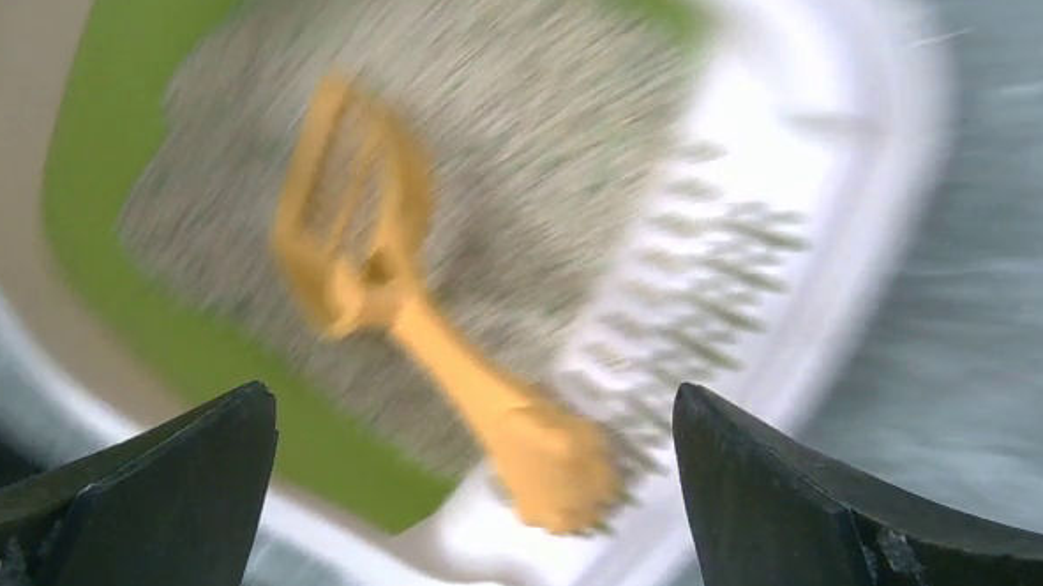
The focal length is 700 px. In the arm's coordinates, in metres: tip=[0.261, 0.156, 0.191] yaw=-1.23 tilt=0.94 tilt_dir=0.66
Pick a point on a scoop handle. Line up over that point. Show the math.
Scoop handle: at (537, 449)
Where the gripper would land: (594, 366)
Error right in the picture ≈ -0.013 m
Error up in the picture ≈ -0.025 m
Picture right, in the arm's axes = (cos(yaw), sin(yaw)) = (cos(-1.23), sin(-1.23)) = (0.334, -0.942)
Picture up, in the arm's axes = (-sin(yaw), cos(yaw)) = (0.942, 0.334)
Move = error right · picture right + error up · picture up = -0.013 · (0.334, -0.942) + (-0.025) · (0.942, 0.334) = (-0.028, 0.004) m
New position = tip + move = (0.261, 0.156) + (-0.028, 0.004) = (0.233, 0.160) m
Length of the move = √((-0.028)² + 0.004²) = 0.028 m
Lined up already (within 0.02 m)? 0.028 ≥ 0.02, so no
